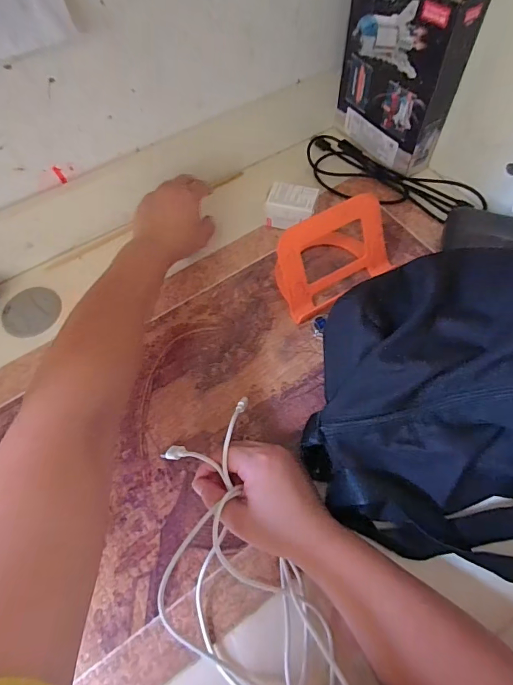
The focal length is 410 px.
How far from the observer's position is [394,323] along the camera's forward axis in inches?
14.00

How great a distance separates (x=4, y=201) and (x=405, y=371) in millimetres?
468

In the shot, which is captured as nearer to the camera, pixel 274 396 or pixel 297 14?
pixel 274 396

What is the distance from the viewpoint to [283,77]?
1.716 ft

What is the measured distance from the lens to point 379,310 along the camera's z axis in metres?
0.362

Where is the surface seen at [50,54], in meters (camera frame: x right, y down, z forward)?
(-0.194, -0.271, 0.368)

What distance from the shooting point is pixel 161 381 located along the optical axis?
440 mm

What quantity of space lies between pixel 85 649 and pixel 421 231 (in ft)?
1.795

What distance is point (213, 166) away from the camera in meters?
0.555

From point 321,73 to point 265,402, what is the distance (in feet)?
1.532

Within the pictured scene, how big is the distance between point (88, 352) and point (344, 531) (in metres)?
0.241

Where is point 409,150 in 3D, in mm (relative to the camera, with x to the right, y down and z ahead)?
(201, -251, 513)

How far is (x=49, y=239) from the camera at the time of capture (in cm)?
50.6

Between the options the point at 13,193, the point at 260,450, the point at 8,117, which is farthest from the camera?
the point at 13,193

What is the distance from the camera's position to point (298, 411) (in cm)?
41.8

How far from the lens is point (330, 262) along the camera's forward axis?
498mm

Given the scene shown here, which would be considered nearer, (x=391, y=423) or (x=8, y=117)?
(x=391, y=423)

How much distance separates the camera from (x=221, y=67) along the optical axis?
45.9cm

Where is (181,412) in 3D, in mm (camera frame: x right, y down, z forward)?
(-76, 71, 423)

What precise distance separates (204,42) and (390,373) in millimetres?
405

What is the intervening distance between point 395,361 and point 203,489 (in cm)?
19.8

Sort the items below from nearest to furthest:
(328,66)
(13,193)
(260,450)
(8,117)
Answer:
(260,450)
(8,117)
(13,193)
(328,66)

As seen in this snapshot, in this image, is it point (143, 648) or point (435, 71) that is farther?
point (435, 71)
